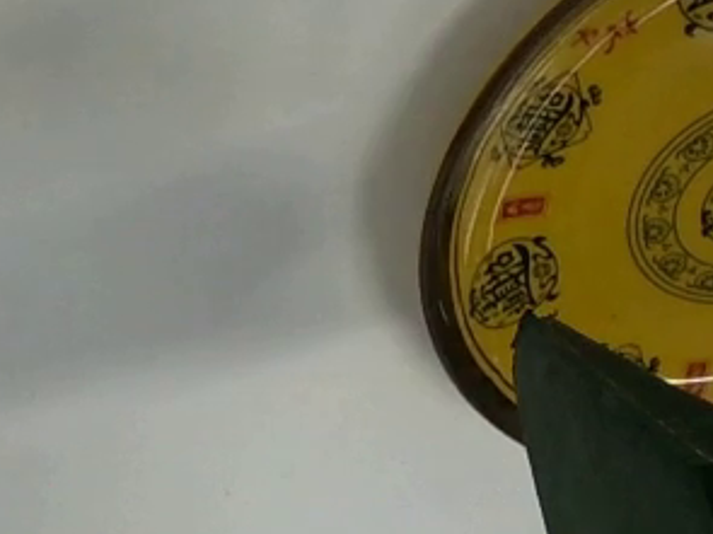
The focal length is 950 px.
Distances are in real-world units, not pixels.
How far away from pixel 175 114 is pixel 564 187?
0.268ft

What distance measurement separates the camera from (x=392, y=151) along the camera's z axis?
0.643ft

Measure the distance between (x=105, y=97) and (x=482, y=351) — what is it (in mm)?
99

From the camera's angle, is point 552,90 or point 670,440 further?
point 552,90

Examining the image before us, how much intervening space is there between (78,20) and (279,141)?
0.046 meters

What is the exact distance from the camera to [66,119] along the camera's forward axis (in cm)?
18.4

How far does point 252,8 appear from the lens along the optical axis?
0.174 metres

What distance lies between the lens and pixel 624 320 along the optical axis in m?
0.226

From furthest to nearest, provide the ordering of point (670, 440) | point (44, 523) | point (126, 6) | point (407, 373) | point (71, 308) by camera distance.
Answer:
point (44, 523) > point (407, 373) > point (71, 308) > point (126, 6) > point (670, 440)

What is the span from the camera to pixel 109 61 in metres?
0.177

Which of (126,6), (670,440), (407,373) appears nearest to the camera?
(670,440)

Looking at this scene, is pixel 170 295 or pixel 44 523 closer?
pixel 170 295

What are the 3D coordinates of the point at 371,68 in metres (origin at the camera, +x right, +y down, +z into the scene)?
(0.003, -0.039, 0.184)

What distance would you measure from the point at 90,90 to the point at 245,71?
31mm

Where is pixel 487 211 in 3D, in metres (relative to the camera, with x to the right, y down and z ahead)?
(0.026, -0.012, 0.198)

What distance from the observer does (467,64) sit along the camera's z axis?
185mm

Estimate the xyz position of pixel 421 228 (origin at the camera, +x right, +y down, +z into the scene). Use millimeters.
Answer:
(13, -8, 190)

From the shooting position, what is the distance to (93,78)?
17.9cm

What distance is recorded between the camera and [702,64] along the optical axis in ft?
0.612

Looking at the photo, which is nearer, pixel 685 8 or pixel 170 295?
pixel 685 8

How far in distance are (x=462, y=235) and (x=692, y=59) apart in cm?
5.6

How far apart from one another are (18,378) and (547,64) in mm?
142

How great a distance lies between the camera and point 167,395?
0.762 feet
